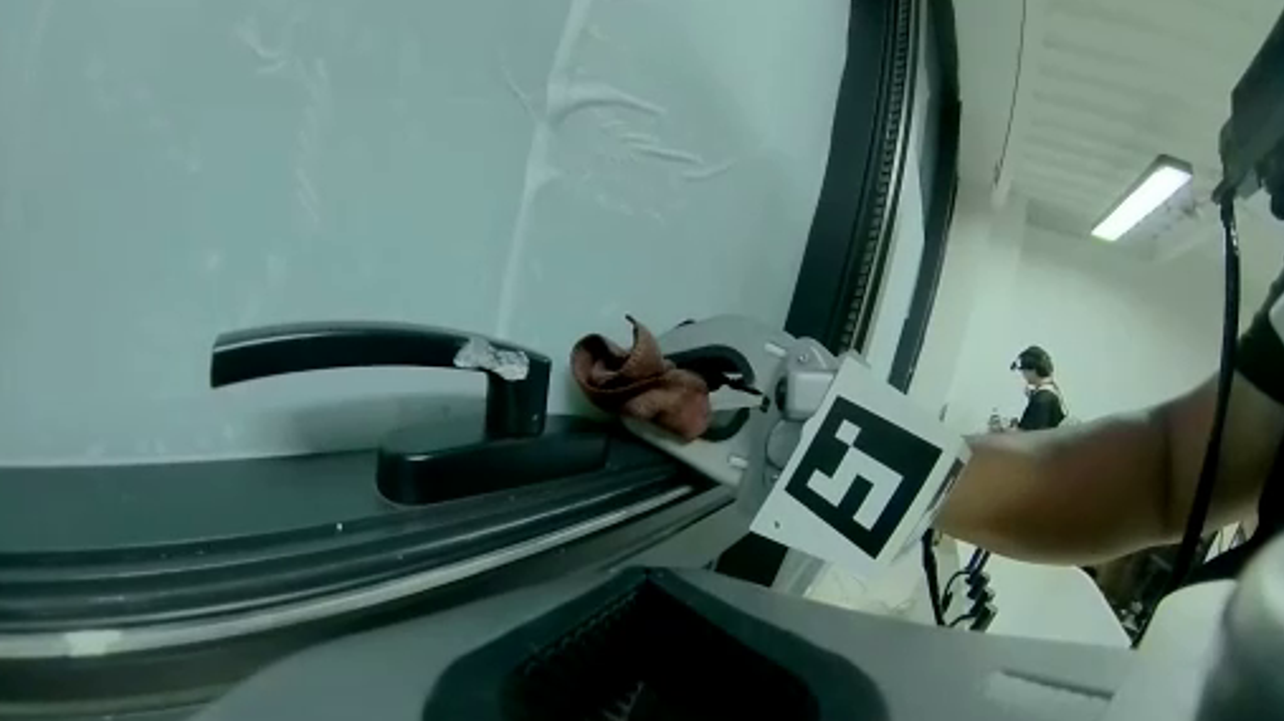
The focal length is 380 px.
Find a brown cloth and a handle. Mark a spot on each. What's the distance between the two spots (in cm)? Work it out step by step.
Brown cloth: pixel (636, 385), depth ≈ 21.4 cm
Handle: pixel (338, 345), depth ≈ 10.1 cm
Difference in the image plane ≈ 9.2 cm
Depth difference = 21.4 - 10.1 = 11.3 cm
Distance = √(difference in the image plane² + depth difference²) = √(9.2² + 11.3²) = 14.6 cm
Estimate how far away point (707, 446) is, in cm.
23.0
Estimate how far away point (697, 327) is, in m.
0.24
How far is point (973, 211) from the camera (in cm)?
220.7
